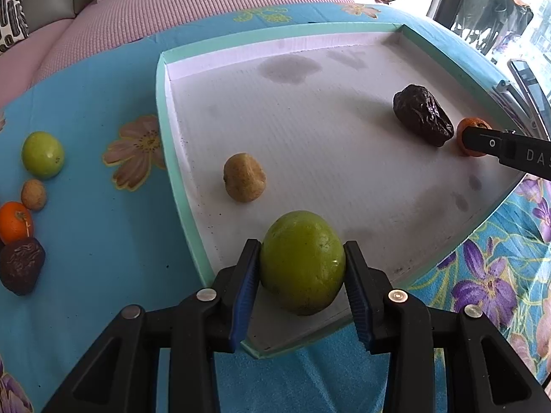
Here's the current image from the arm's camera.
Before I do anything, I need to know how wide the yellowish round fruit at (244, 177) is. 2.3 centimeters
Need the farther of the yellowish round fruit at (244, 177) and the big green fruit at (303, 260) from the camera. The yellowish round fruit
What distance is the blue flowered cloth from the camera at? 11.6 centimeters
Not the pixel distance, the real one: how far is the blue flowered cloth at (96, 260) from the yellowish round fruit at (244, 177)? 10.9 centimeters
